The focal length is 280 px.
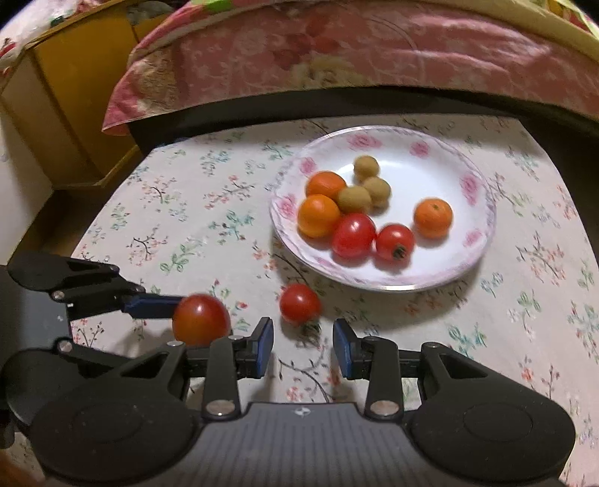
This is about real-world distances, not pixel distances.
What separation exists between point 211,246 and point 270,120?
20.8 centimetres

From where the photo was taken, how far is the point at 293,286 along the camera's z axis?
7.39 inches

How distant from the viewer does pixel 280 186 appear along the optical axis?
0.765 feet

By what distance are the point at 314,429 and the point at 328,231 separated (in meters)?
0.167

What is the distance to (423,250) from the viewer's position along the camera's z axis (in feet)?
0.659

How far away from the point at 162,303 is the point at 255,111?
28.8 centimetres

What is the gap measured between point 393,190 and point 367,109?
0.447 feet

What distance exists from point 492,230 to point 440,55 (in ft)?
0.694

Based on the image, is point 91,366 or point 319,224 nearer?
point 91,366

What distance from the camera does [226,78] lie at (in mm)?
311

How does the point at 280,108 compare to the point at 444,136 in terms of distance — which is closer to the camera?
the point at 444,136

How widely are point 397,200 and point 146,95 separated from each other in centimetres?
41.0

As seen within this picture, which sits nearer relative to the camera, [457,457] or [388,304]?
[457,457]

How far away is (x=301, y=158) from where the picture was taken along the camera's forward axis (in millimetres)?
252

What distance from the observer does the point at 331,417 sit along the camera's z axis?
0.169 ft

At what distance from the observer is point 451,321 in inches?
6.83

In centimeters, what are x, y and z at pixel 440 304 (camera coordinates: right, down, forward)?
(10.0, 3.2, 18.3)

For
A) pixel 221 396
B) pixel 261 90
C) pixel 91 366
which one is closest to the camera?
pixel 221 396

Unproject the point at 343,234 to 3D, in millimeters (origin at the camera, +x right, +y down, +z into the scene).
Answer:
(29, -18, 194)

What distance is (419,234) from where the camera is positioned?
211 millimetres

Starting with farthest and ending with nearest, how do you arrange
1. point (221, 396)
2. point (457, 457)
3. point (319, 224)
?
1. point (319, 224)
2. point (221, 396)
3. point (457, 457)

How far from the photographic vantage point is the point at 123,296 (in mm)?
159

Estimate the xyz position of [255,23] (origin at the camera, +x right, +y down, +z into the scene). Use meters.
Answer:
(-0.058, -0.295, 0.250)
